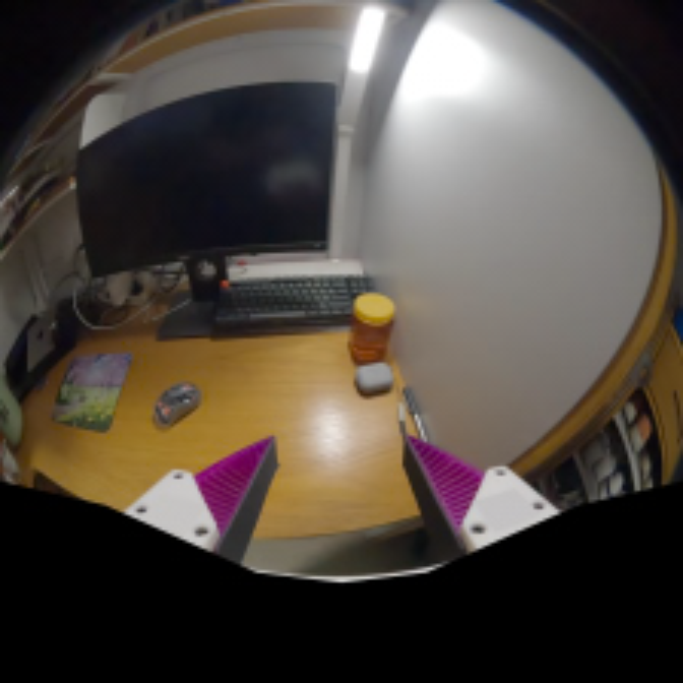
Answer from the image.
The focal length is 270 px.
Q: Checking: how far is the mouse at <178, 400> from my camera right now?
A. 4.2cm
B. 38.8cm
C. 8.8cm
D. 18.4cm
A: B
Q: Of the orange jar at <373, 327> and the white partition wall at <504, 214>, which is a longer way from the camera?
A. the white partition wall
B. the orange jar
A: B
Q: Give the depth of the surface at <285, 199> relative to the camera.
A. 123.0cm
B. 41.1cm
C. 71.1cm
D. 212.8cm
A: B
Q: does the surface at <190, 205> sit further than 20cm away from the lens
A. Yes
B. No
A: A
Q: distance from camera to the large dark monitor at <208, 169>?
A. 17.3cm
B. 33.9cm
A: B
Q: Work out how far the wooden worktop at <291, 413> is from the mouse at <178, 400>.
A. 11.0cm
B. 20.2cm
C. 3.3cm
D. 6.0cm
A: B
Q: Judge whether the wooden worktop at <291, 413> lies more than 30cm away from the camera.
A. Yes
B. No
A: A
